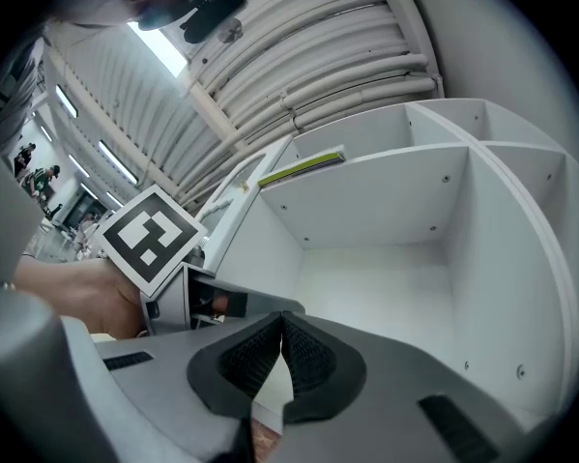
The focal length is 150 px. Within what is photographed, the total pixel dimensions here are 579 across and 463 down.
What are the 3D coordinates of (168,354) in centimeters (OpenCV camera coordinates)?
(-5.1, 5.2, 3.8)

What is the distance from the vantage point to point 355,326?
0.266 m

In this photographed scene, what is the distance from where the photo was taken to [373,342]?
56mm

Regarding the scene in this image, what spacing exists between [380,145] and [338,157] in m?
0.337

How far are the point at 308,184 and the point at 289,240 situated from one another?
0.587ft

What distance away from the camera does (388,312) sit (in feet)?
0.818

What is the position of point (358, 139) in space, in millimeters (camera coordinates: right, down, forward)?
(228, -305, 418)

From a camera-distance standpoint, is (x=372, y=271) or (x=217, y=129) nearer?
(x=372, y=271)

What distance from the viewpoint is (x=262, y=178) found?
0.987 ft

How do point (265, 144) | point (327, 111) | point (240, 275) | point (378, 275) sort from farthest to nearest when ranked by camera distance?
1. point (265, 144)
2. point (327, 111)
3. point (378, 275)
4. point (240, 275)

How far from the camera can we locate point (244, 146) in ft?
4.693

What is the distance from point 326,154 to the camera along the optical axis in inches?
8.81

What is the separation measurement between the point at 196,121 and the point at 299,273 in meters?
2.036

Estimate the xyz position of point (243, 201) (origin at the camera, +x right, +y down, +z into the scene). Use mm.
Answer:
(-92, -60, 281)

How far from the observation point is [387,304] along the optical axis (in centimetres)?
26.0

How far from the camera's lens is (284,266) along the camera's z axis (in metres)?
0.366

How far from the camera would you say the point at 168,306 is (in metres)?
0.071

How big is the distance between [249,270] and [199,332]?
0.685 ft

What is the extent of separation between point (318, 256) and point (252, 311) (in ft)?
1.099

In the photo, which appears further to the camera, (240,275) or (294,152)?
(294,152)

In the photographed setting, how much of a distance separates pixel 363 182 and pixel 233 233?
24.2 centimetres

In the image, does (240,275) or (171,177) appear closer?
(240,275)

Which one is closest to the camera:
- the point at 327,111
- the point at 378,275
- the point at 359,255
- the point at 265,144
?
the point at 378,275
